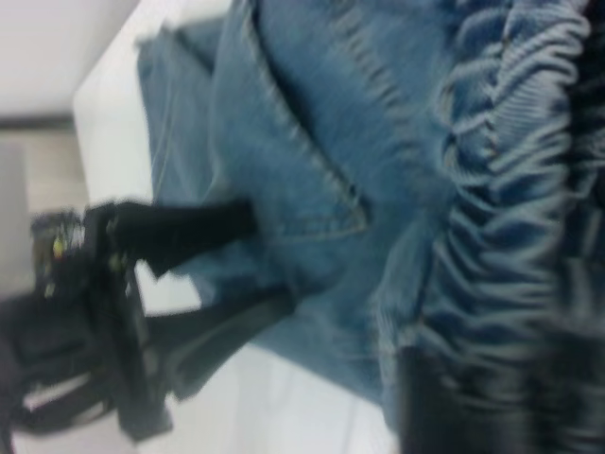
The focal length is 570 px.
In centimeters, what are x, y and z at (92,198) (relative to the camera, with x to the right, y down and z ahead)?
(-32.3, -5.4, 91.2)

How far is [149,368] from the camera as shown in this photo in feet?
0.874

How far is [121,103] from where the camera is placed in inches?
24.60

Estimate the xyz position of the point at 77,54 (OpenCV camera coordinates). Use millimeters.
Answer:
(-257, -209, 681)

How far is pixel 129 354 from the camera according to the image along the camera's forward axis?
0.866 ft

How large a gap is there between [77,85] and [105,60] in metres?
0.171

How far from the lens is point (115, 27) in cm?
59.1

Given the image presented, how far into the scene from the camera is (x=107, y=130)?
0.713 meters

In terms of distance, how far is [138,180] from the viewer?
0.626 m

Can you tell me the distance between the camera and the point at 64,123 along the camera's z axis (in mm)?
1004

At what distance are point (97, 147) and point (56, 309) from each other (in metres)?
0.575

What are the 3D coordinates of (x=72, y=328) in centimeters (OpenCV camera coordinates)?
(-10.1, 4.3, 26.1)

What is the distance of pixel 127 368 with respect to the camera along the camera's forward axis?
0.865 ft

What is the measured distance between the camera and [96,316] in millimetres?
262

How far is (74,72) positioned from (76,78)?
0.99 inches
